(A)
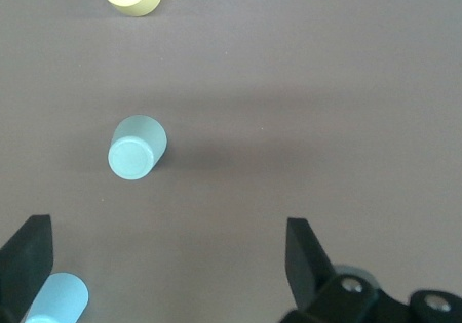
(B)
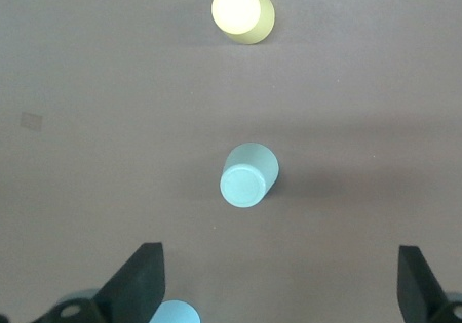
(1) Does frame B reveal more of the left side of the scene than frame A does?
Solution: yes
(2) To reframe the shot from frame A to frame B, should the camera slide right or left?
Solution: left
